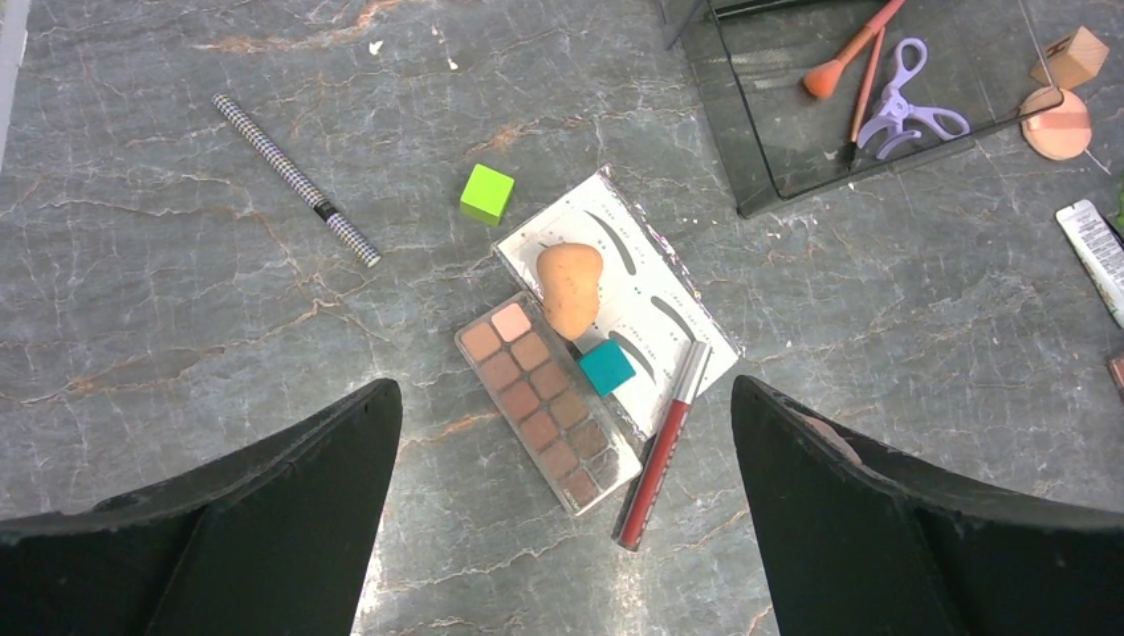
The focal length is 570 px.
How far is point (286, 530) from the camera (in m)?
0.089
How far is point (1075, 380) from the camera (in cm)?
42.6
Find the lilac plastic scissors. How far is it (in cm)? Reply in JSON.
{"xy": [895, 109], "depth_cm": 39.4}
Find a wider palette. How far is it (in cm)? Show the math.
Pixel: (513, 350)
Opposite edges: (489, 311), (607, 493)
Span in the image = sqrt((607 - 489)^2 + (493 - 311)^2) = 217 px
Physical span ≈ 12.9 cm
Distance from the camera = focal length * physical span / span in the image = 570 * 12.9 / 217 = 33.9 cm
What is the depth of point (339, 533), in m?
0.108
